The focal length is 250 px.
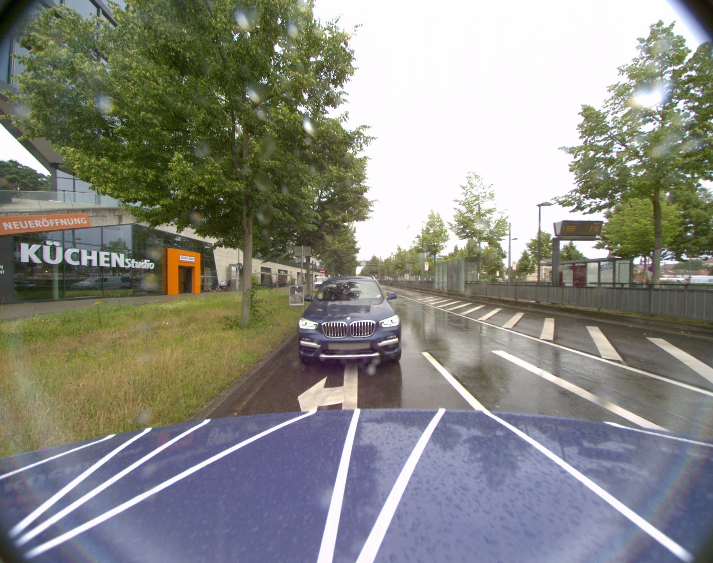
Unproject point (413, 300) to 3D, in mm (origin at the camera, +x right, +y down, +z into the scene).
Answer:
(4271, 1232, 19415)

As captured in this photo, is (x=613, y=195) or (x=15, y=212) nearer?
(x=613, y=195)

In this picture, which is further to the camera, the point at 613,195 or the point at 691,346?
the point at 613,195

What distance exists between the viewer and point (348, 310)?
16.4 ft

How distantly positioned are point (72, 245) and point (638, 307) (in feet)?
84.5

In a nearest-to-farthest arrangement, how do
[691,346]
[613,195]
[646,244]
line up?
[691,346] < [613,195] < [646,244]

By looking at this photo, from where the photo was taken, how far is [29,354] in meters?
4.62

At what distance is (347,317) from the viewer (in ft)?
14.3

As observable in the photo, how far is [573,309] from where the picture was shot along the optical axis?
948cm

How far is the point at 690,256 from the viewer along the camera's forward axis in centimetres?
2295

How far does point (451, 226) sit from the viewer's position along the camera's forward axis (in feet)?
56.4

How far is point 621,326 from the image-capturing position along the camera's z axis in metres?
7.52

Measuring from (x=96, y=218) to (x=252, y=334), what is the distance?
56.4 ft

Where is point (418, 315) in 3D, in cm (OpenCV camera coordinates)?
(283, 144, 1173)

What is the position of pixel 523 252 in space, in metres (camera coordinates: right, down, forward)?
(30.86, -5.93, 46.70)

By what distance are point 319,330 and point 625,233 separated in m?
24.6

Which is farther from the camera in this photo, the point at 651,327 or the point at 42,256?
the point at 42,256

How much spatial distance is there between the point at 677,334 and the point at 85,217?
26.4 metres

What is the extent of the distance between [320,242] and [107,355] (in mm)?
13213

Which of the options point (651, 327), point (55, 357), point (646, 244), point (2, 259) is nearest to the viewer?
point (55, 357)

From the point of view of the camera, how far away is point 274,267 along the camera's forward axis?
49604 mm

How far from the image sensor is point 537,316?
10210mm

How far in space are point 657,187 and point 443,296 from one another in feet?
49.2
